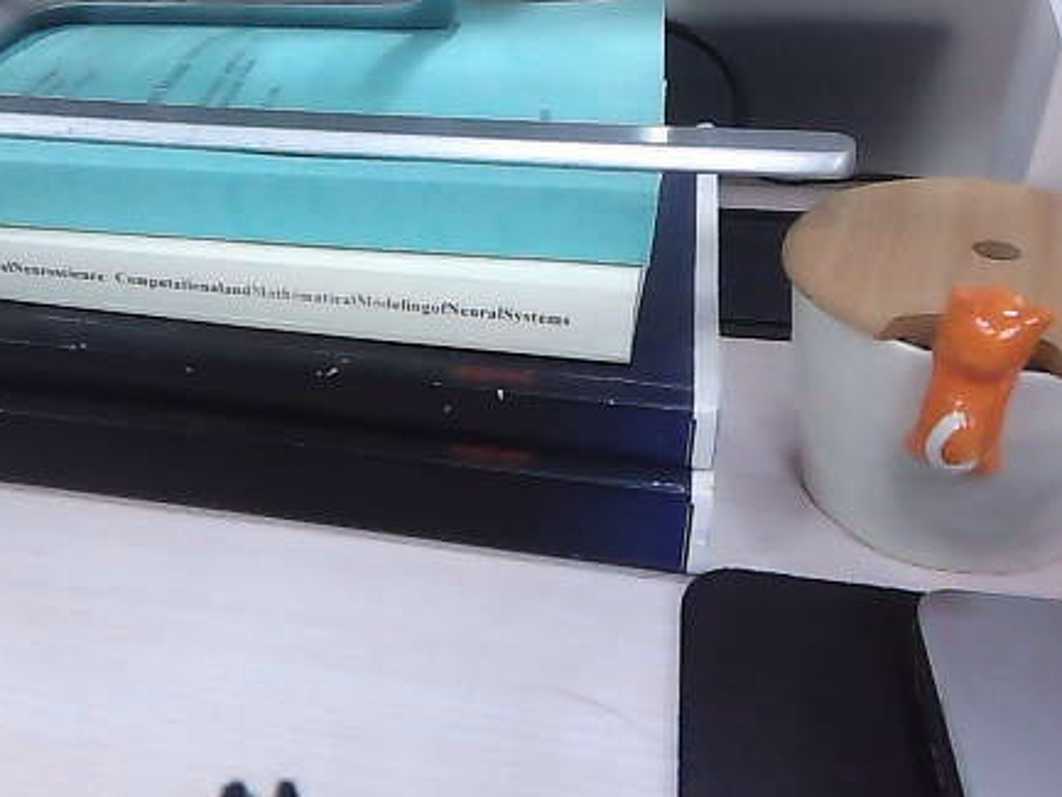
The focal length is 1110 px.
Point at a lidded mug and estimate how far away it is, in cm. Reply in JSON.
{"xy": [965, 373], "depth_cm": 26.1}
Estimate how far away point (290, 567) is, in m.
0.33
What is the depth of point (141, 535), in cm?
34.1
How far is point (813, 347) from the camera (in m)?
0.31
